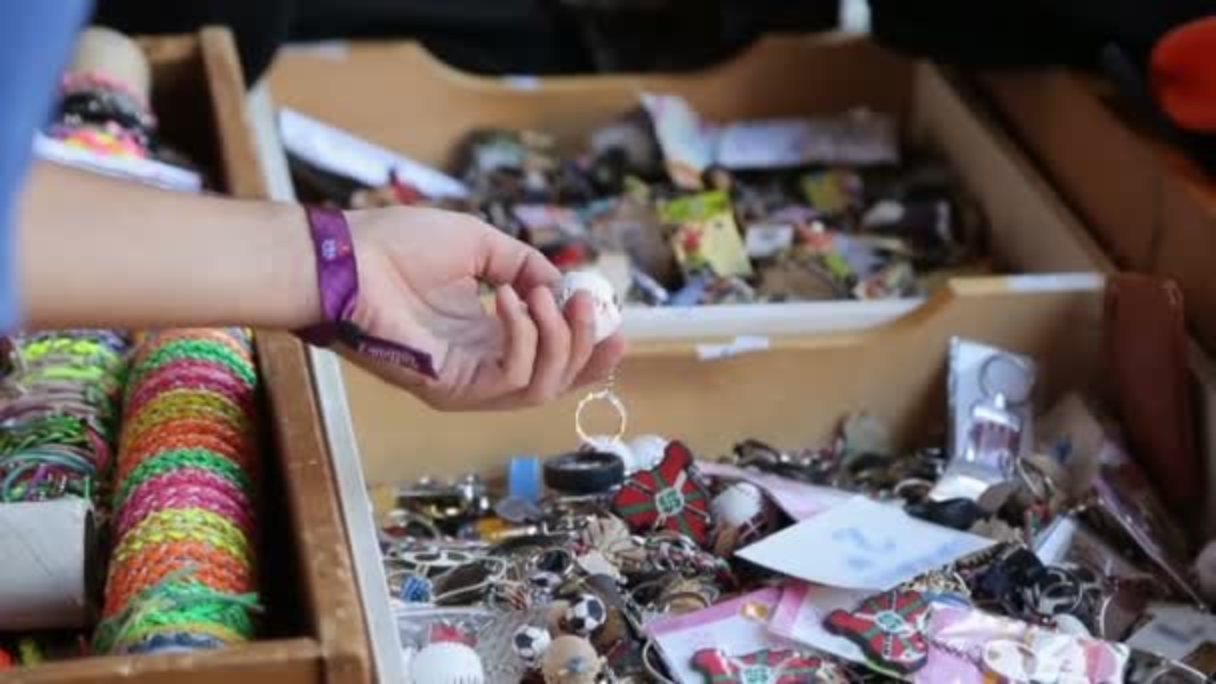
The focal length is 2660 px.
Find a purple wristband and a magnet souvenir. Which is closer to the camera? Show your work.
Purple wristband: at (347, 297), depth ~ 111.5 cm
Magnet souvenir: at (667, 499), depth ~ 131.2 cm
Comparison: 111.5 < 131.2
Answer: purple wristband
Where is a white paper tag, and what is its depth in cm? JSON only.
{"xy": [863, 547], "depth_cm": 126.8}
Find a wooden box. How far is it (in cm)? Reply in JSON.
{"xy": [727, 91], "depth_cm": 184.6}
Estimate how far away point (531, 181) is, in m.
1.730
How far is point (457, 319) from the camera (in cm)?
119.3
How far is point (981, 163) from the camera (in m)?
1.704
